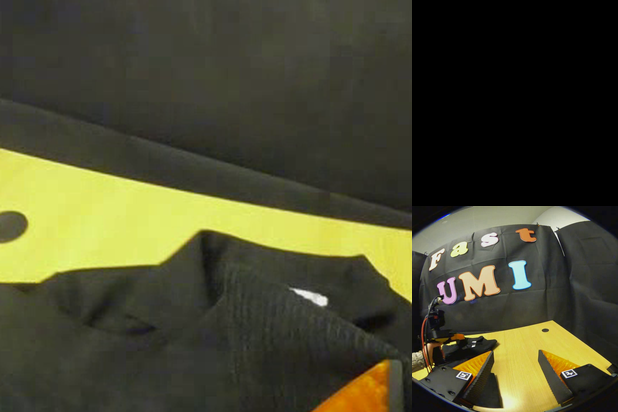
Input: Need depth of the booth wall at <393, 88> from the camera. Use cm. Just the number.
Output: 48.5
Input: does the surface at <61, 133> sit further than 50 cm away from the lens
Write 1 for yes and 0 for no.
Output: 1
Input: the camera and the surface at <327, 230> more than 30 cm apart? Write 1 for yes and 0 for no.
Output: 1
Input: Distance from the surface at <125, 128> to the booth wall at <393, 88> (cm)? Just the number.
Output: 40.0
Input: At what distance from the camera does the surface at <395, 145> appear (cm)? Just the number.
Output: 52.2
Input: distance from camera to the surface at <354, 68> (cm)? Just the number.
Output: 49.4
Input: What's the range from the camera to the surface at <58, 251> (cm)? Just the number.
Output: 42.9
